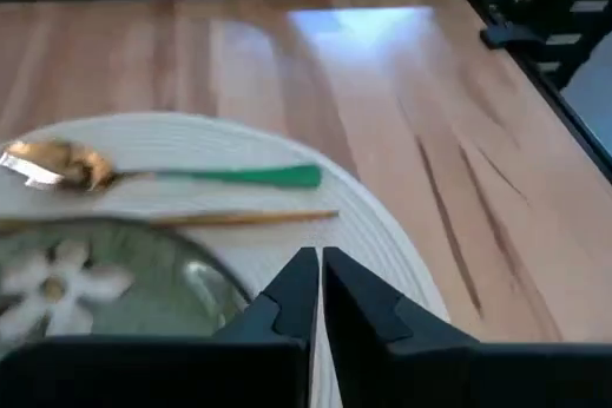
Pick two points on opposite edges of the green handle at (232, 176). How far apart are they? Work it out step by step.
True span: about 11.8 cm
Opposite edges: (159, 176), (321, 176)
Apparent span = 321 - 159 = 162 px
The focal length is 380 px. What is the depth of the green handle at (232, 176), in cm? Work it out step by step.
Distance = focal length * true span / apparent span = 380 * 11.8 / 162 = 27.7 cm
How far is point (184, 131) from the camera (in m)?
0.305
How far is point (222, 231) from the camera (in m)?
0.250
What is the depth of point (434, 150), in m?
0.305
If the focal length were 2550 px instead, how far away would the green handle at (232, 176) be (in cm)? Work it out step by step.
Distance = focal length * true span / apparent span = 2550 * 11.8 / 162 = 185.7 cm
